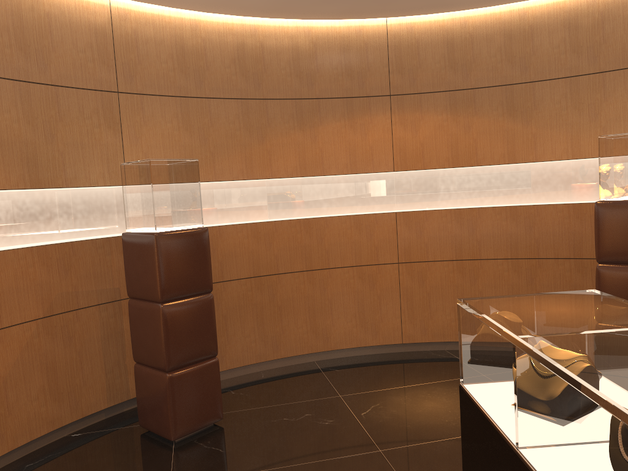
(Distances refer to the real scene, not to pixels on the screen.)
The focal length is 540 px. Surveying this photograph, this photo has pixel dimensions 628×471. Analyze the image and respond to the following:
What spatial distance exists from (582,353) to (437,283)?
399 cm

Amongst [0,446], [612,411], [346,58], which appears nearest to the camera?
[612,411]

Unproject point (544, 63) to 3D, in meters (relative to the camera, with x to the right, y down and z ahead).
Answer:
(2.13, -1.59, 5.02)

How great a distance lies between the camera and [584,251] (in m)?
5.03

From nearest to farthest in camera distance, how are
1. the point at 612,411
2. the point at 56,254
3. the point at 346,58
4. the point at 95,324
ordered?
1. the point at 612,411
2. the point at 56,254
3. the point at 95,324
4. the point at 346,58

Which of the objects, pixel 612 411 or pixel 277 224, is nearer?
pixel 612 411

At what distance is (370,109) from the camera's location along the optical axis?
210 inches

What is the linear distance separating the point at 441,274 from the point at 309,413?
6.77 ft

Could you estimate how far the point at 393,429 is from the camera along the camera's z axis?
3.85m

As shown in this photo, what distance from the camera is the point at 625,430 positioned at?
3.73 ft

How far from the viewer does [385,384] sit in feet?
15.5

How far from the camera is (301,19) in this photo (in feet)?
16.6

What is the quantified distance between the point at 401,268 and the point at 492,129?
1.62 metres

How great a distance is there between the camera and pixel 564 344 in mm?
1610

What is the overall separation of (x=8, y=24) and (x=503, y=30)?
13.6ft

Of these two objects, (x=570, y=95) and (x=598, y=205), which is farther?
(x=570, y=95)

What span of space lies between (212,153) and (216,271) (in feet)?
3.52

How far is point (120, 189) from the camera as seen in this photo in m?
4.39

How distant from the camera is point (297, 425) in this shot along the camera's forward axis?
13.2 ft

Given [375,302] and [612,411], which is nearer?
[612,411]

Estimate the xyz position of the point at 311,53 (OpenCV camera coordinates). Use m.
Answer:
(-0.02, -1.75, 5.22)

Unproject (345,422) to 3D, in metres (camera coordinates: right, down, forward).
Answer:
(0.23, 1.38, 4.02)

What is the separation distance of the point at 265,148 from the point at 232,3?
50.5 inches
